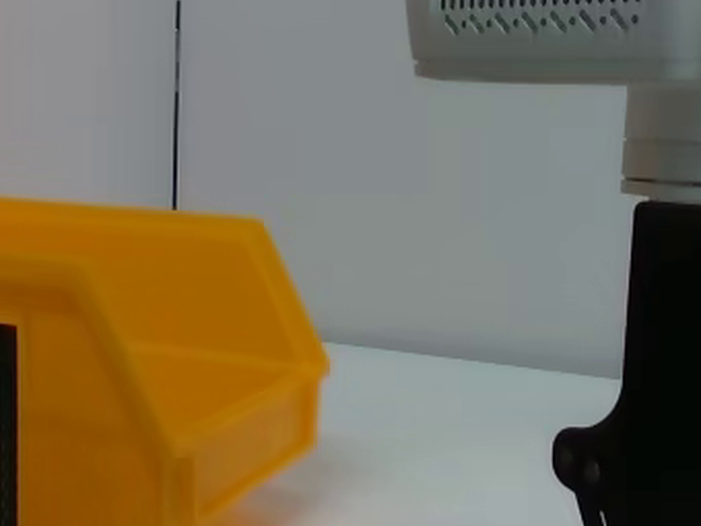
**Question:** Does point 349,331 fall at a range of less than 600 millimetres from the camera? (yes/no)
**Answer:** No

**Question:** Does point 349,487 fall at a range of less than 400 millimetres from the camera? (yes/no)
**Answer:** No

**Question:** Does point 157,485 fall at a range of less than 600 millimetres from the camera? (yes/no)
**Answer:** Yes

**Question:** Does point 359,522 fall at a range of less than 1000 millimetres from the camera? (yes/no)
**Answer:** Yes

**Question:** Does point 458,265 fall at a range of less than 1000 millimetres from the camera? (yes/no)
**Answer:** Yes

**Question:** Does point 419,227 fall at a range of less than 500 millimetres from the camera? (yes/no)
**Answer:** No

